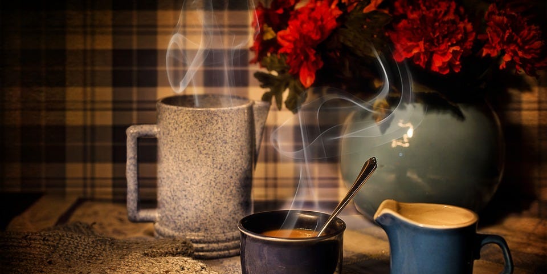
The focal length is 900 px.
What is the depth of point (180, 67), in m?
1.069
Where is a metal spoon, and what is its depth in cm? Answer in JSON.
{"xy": [352, 190], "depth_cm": 81.0}
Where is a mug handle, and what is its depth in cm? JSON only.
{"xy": [134, 172], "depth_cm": 90.3}
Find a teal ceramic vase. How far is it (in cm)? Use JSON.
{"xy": [425, 156], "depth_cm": 91.2}
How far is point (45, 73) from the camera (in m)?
1.072
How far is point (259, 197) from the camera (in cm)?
110.2
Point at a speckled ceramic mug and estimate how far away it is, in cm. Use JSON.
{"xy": [200, 169], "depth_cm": 88.1}
